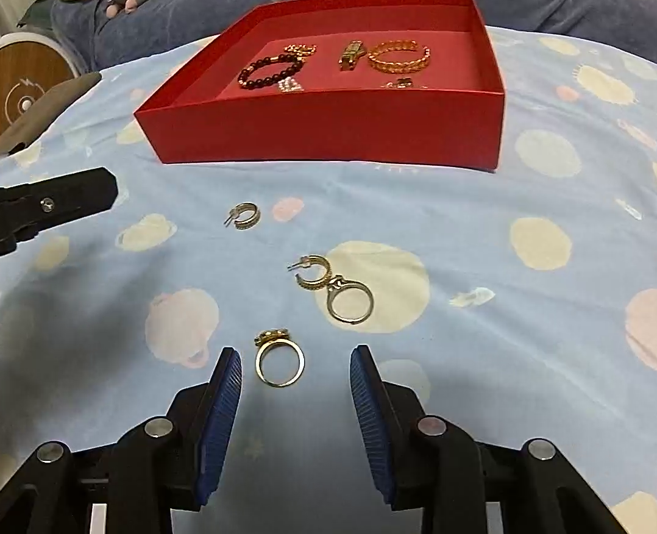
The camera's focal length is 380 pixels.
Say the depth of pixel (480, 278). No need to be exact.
16 centimeters
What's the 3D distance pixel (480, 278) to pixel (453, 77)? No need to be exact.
19 centimeters
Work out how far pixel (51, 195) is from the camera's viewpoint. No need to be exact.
11 centimeters
